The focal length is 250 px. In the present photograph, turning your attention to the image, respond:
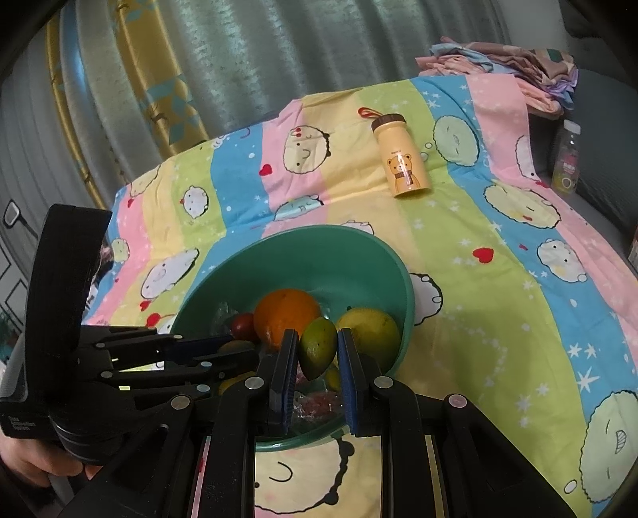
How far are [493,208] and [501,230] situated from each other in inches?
2.60

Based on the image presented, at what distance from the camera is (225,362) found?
14.5cm

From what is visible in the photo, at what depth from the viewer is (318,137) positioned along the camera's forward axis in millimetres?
412

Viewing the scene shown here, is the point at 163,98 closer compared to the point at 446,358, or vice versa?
the point at 446,358

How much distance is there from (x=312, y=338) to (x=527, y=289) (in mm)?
233

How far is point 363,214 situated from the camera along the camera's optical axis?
374 millimetres

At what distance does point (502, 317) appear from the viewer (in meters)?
0.179

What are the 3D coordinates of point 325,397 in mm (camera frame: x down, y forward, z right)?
(91, 164, 7)

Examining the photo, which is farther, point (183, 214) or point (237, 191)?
point (183, 214)

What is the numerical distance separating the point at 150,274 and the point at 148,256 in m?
0.102

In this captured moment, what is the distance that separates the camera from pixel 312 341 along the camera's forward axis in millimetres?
114

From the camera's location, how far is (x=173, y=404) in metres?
0.062

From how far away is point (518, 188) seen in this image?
1.096 ft

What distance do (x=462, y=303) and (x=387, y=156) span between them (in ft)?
0.872

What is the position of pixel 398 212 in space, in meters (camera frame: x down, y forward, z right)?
(-0.091, 0.350, 0.123)

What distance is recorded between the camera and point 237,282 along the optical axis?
0.256 m

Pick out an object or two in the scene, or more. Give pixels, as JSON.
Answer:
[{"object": "clear plastic bottle", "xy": [566, 159]}]
